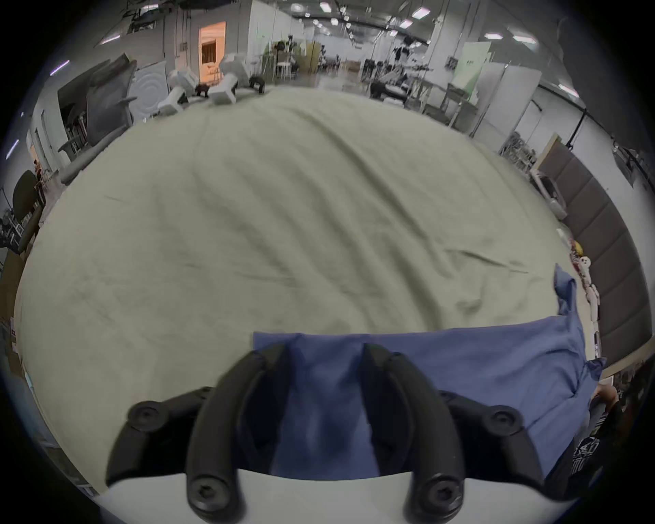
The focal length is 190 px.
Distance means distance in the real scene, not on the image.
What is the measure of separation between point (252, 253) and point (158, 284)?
84 millimetres

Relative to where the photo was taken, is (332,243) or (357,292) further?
(332,243)

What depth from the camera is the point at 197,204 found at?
15.9 cm

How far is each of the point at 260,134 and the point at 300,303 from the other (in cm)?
27.9

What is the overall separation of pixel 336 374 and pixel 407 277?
0.297 feet

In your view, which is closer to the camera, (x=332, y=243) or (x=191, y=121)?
(x=332, y=243)

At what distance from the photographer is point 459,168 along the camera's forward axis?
0.308 metres

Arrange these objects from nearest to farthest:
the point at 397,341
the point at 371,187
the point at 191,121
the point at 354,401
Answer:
the point at 354,401
the point at 397,341
the point at 371,187
the point at 191,121

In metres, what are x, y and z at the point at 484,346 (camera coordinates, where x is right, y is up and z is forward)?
(0.133, -0.071, 0.118)

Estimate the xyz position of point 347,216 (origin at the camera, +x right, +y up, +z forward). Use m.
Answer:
(0.018, 0.042, 0.172)

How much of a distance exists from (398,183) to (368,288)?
15.6 centimetres

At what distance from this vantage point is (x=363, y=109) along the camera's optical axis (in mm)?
425

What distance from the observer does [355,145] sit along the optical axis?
0.862 ft

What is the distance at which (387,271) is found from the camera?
14.6cm

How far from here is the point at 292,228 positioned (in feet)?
0.514

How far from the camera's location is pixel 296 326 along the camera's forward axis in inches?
4.55

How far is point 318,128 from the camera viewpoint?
287mm

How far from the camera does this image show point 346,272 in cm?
14.1

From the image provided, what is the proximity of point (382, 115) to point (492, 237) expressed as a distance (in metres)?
0.431

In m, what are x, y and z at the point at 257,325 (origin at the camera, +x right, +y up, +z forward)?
(-0.044, -0.039, 0.112)

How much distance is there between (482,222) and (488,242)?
0.132ft

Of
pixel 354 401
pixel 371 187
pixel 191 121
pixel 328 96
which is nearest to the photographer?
pixel 354 401

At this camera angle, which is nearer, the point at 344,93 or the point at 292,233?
the point at 292,233
